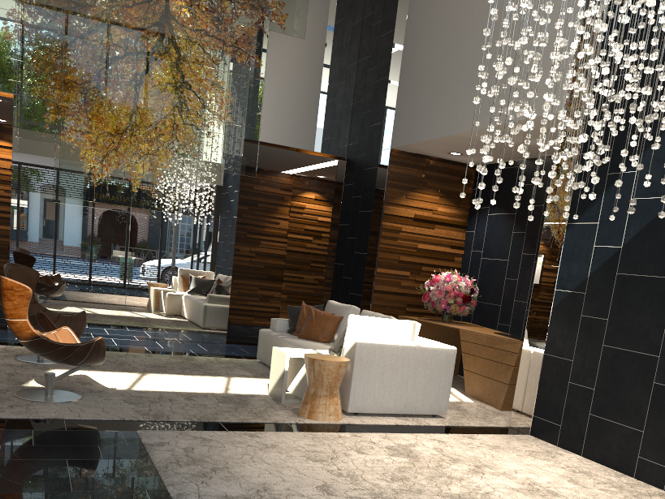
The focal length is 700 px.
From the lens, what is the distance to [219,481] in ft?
12.5

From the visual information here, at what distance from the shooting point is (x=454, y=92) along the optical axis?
809cm

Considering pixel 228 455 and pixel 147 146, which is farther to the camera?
pixel 147 146

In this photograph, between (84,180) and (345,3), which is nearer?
(84,180)

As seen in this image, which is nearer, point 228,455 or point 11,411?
point 228,455

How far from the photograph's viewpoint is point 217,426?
5113mm

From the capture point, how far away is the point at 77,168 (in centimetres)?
831

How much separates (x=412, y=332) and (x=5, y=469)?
3771mm

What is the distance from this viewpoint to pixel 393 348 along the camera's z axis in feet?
20.0

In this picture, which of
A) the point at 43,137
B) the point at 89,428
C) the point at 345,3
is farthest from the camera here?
the point at 345,3

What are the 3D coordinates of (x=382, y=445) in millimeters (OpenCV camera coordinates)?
(377, 1444, 5070)

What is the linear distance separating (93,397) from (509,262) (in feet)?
17.5

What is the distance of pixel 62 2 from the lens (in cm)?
826

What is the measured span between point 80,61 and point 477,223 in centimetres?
512

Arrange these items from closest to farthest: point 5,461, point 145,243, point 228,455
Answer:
point 5,461 < point 228,455 < point 145,243

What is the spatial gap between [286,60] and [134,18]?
7.51 ft

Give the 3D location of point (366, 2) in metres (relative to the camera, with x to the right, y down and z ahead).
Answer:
(0.47, -3.29, 10.57)

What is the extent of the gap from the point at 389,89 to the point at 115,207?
3.81 m

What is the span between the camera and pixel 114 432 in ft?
15.2

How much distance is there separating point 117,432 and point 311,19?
719cm

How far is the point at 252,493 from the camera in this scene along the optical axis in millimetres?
3657

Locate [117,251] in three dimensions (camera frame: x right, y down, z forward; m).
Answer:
(-2.80, 0.04, 9.36)

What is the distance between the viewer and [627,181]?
18.2 ft
